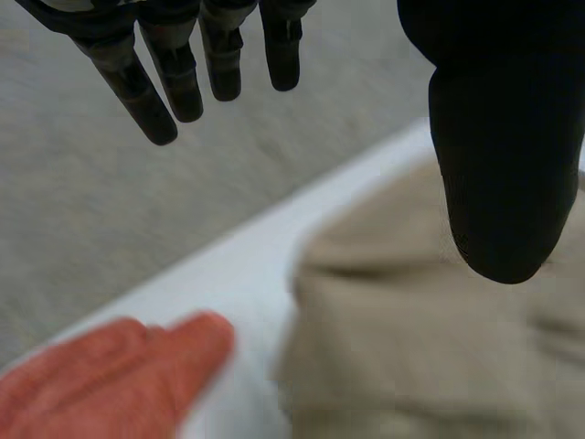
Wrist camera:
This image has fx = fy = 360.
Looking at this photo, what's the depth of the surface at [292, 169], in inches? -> 28 inches, roughly.
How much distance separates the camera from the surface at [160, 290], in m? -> About 0.58 metres from the camera.
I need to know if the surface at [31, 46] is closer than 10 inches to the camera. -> no
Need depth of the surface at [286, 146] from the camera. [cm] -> I'd estimate 68 centimetres.
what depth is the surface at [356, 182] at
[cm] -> The surface at [356, 182] sits about 64 centimetres away.
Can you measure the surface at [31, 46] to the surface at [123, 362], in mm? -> About 436 millimetres apart.
